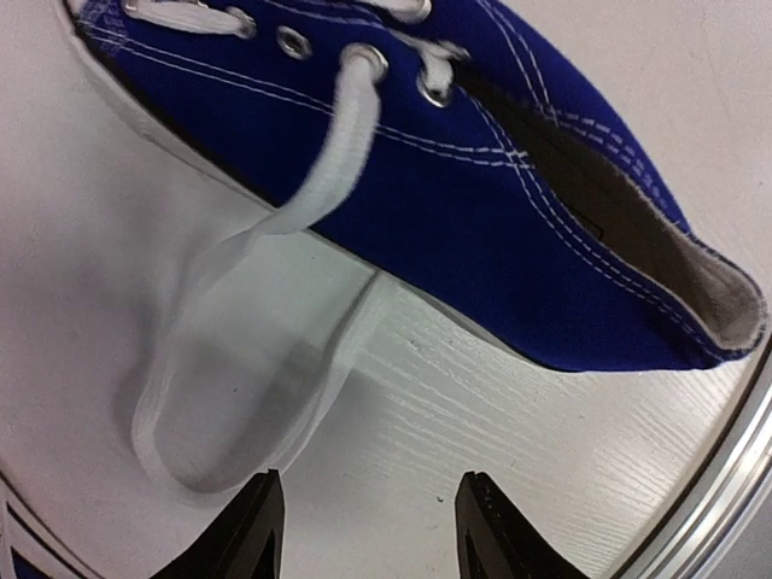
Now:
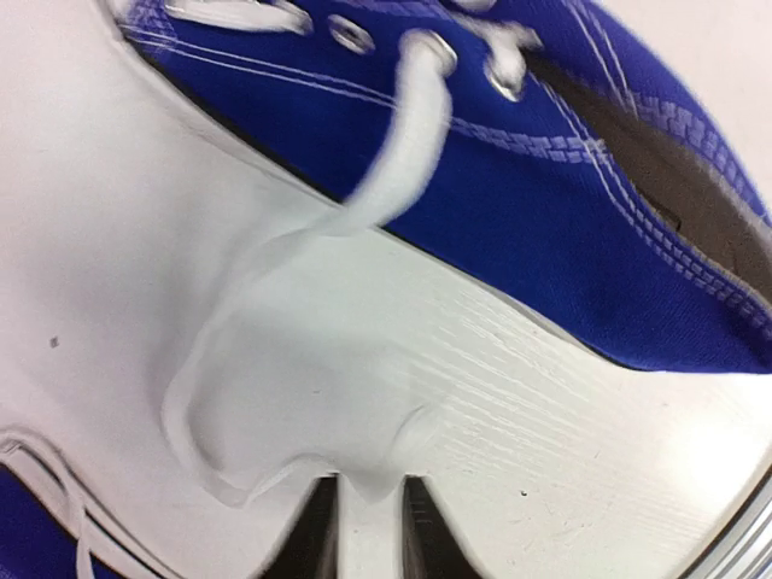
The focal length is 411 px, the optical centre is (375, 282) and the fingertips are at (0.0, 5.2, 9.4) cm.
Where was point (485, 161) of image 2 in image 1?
[414, 167]
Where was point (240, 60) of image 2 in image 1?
[187, 62]
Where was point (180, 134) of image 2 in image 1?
[127, 133]
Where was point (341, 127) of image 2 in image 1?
[282, 133]
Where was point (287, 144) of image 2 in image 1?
[230, 147]
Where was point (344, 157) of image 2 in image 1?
[281, 161]
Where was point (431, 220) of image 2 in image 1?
[362, 223]
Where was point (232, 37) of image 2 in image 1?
[180, 39]
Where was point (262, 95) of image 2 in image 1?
[207, 98]
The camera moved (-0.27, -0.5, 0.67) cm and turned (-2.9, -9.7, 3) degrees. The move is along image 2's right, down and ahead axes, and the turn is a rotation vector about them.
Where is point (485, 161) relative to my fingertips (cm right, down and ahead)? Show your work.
Match in image 1: (414, 167)
Lens distortion: too large to triangulate
Estimated depth ≈ 10.7 cm
Right of the camera ≈ 3.0 cm
Down from the camera ≈ -3.3 cm
From the fingertips = (right, down, depth) - fingertips = (3.0, -3.3, 10.7) - (0.0, 5.2, 9.4) = (3.0, -8.5, 1.3) cm
Between the fingers? no
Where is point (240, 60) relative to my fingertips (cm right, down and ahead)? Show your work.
Match in image 1: (187, 62)
Lens distortion: too large to triangulate
Estimated depth ≈ 10.9 cm
Right of the camera ≈ -4.1 cm
Down from the camera ≈ -6.8 cm
From the fingertips = (right, down, depth) - fingertips = (-4.1, -6.8, 10.9) - (0.0, 5.2, 9.4) = (-4.1, -12.0, 1.5) cm
Between the fingers? no
